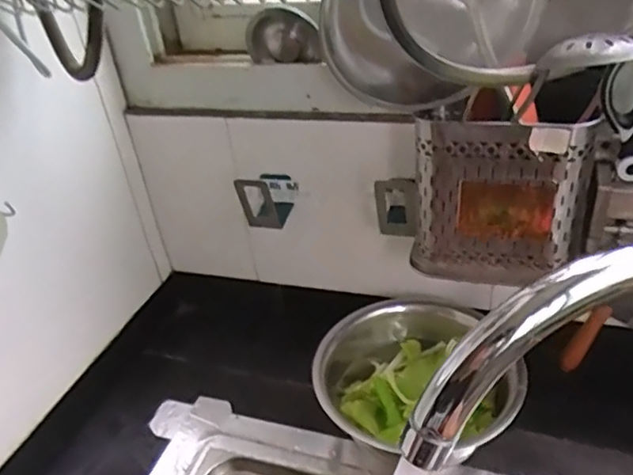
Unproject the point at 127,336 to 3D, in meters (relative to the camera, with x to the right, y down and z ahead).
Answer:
(-0.240, 0.126, 0.752)

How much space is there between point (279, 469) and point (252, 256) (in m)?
0.263

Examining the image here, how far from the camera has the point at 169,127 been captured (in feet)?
2.262

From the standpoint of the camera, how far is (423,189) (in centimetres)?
54.2

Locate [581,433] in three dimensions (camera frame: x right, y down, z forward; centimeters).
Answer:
(30.2, 22.3, 67.5)

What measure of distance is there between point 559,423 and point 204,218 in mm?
496

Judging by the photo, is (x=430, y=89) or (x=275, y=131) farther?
(x=275, y=131)

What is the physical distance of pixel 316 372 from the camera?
0.628 m

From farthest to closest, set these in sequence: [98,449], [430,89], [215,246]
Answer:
[215,246] → [98,449] → [430,89]

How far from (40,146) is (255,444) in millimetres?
395

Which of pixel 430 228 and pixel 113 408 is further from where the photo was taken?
pixel 113 408

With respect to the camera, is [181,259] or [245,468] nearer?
[245,468]

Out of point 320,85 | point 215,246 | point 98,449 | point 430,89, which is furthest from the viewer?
point 215,246

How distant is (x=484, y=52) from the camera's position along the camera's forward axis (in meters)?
0.493

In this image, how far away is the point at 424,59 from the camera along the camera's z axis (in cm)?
42.3

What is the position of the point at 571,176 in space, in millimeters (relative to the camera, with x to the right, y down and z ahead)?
(213, -51, 495)

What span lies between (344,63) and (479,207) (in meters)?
0.190

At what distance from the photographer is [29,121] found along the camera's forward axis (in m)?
0.583

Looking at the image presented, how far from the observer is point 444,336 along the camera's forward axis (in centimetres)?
68.1

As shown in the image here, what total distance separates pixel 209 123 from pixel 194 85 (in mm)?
45

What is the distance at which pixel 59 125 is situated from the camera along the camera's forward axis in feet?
2.035

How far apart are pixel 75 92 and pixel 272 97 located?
0.202 m

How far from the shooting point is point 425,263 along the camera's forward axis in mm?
583
